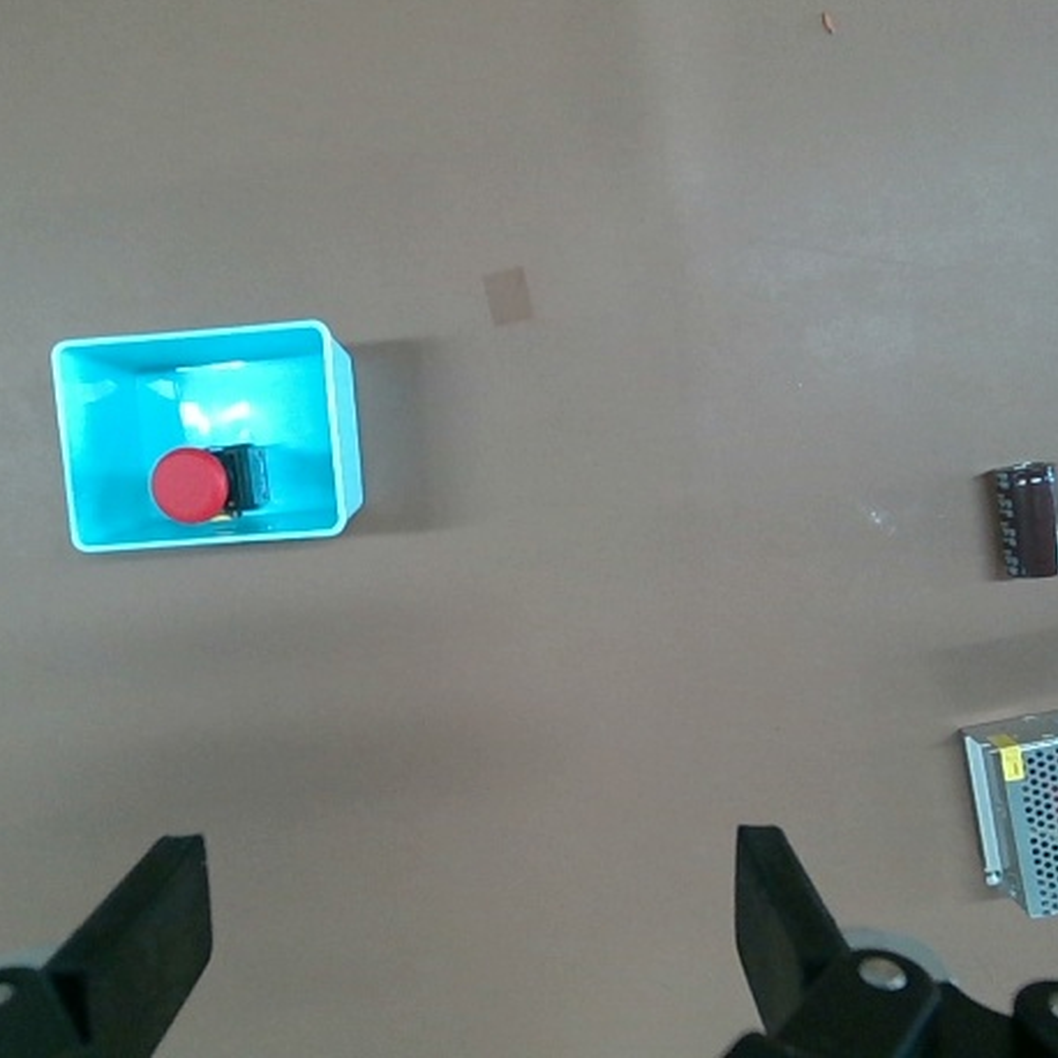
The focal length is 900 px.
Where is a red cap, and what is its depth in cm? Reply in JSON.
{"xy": [190, 481], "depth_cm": 44.4}
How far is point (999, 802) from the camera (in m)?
0.498
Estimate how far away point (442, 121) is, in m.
0.502
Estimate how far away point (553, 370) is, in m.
0.511
